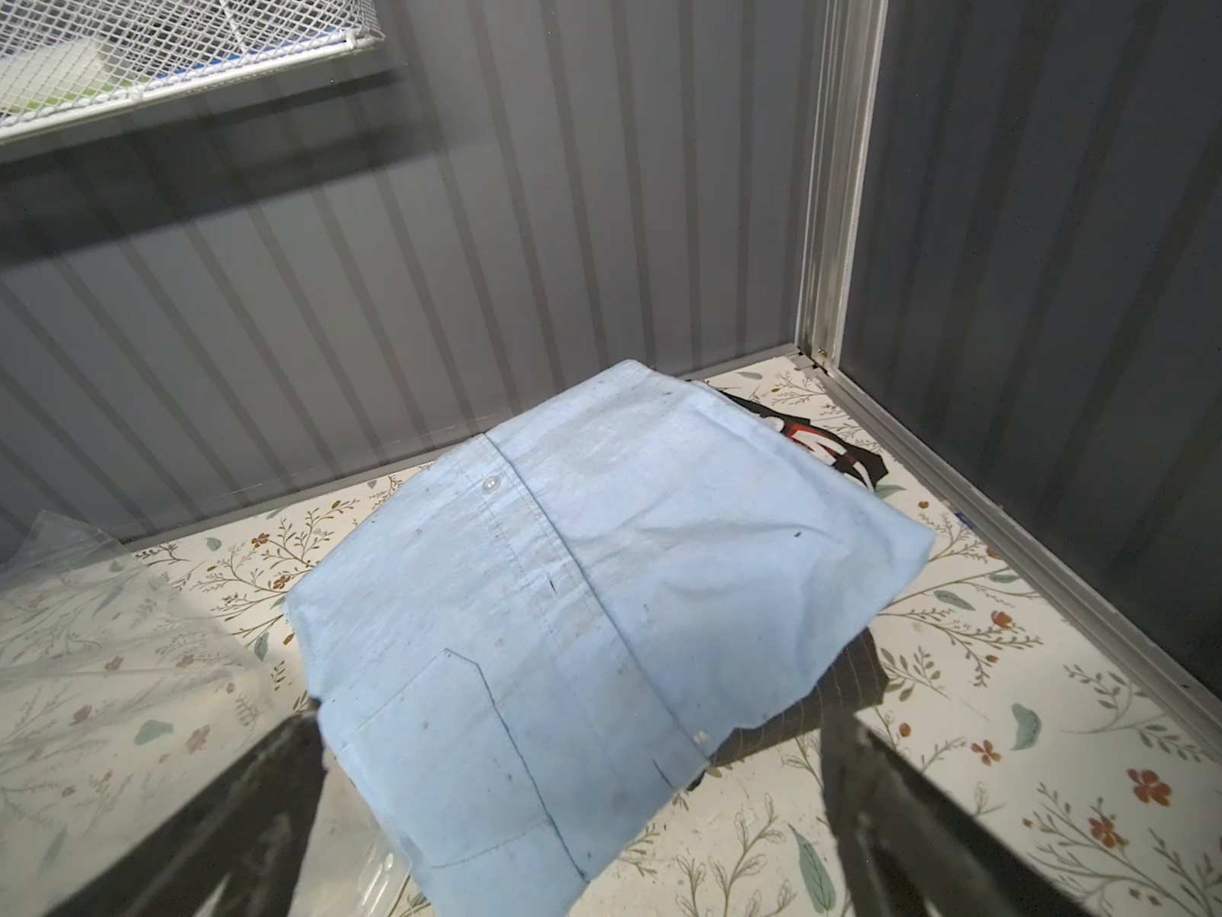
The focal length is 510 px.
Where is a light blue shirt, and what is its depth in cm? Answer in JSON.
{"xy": [578, 588], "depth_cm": 25.0}
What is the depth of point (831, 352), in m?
0.622
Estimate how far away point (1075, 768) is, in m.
0.276
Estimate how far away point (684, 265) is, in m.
0.554
